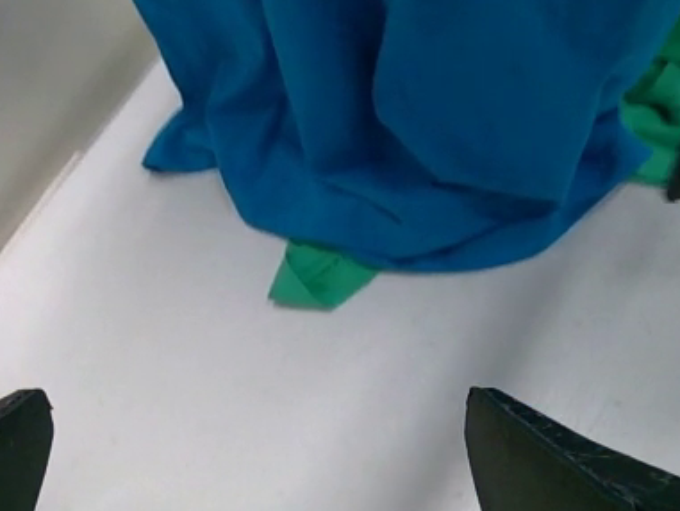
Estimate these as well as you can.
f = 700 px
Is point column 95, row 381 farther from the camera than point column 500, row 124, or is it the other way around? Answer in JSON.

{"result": "point column 95, row 381"}

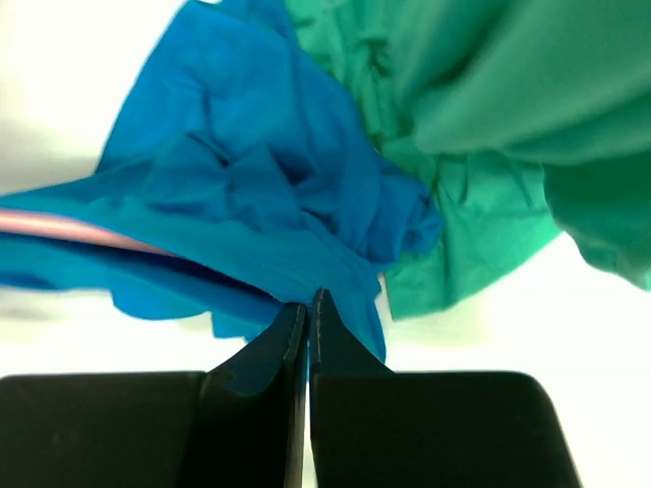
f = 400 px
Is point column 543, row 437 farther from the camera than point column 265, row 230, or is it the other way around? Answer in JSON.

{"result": "point column 265, row 230"}

